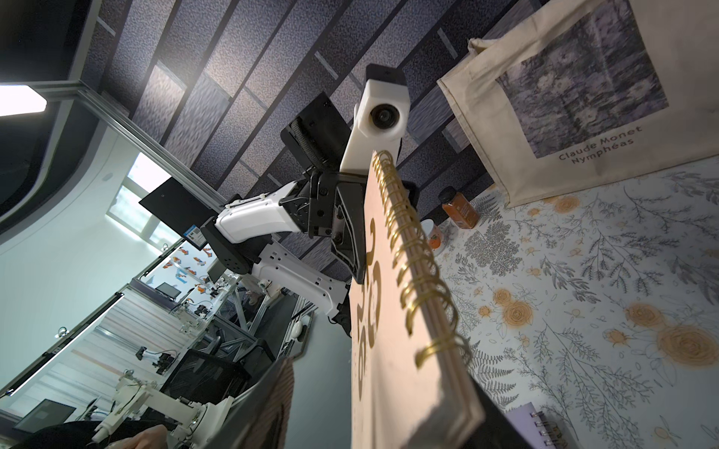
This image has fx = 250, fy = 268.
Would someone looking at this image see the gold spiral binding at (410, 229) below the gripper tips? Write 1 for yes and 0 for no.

0

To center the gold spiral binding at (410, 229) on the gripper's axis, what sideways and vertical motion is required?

0.7 in to the right, 1.8 in up

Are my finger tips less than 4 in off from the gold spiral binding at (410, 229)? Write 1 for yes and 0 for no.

1

